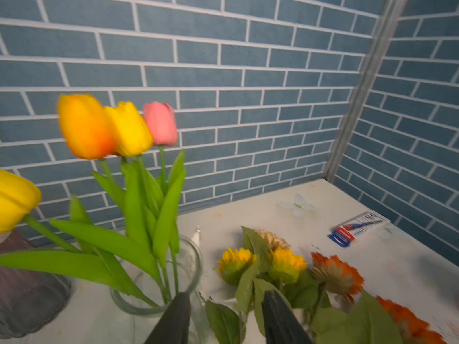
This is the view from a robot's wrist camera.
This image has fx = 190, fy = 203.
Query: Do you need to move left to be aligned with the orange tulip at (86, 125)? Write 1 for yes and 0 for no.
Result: 1
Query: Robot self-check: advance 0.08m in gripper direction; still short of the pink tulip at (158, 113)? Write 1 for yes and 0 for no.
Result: 1
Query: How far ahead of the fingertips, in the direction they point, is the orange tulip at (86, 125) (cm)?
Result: roughly 8.0cm
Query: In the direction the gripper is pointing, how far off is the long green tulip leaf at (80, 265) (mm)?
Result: roughly 51mm
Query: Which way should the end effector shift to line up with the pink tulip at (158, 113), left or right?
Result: left
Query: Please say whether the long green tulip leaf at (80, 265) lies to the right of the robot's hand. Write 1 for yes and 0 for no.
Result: 0
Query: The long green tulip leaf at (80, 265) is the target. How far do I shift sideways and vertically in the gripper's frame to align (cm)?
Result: left 12.1cm, down 4.1cm
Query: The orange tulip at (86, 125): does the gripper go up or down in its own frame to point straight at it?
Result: up
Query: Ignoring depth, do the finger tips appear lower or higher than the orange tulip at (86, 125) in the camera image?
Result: lower
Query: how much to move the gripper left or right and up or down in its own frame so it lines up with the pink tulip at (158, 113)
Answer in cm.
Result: left 6.7cm, up 5.9cm
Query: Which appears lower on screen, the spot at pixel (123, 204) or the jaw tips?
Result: the jaw tips
